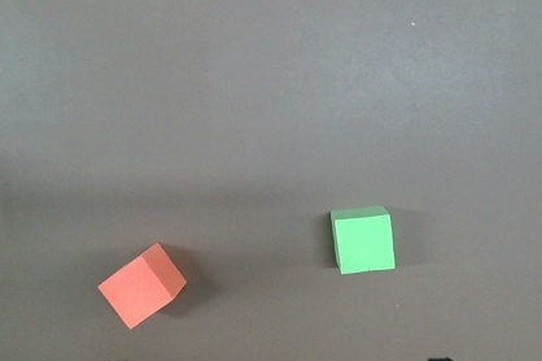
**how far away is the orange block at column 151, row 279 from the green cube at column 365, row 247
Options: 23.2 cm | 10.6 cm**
23.2 cm

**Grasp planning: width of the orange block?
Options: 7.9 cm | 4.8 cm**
7.9 cm

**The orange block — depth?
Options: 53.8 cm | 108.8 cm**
53.8 cm

